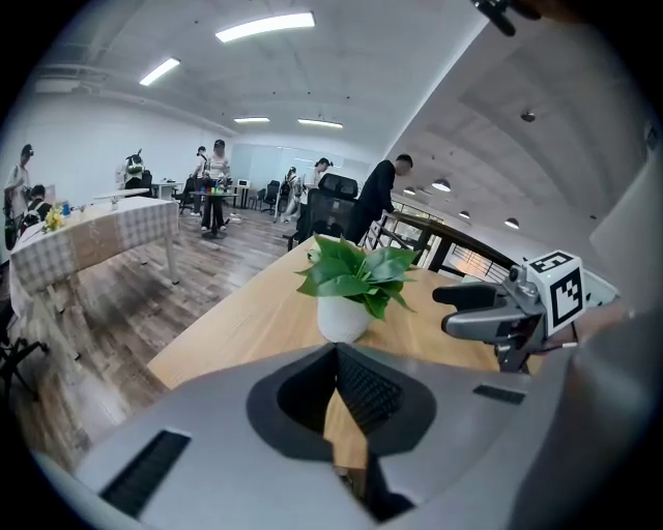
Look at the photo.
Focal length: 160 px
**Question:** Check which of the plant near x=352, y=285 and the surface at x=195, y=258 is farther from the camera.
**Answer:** The surface at x=195, y=258 is the more distant one.

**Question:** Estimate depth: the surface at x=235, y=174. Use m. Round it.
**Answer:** Close to 4.84 metres.

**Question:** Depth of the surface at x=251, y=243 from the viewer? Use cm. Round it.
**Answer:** About 238 centimetres from the camera.

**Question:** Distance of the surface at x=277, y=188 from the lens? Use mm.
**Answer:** Close to 4796 millimetres.

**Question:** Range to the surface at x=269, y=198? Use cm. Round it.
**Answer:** Somewhere near 492 centimetres.

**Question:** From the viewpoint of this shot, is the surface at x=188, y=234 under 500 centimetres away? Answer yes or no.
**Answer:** Yes

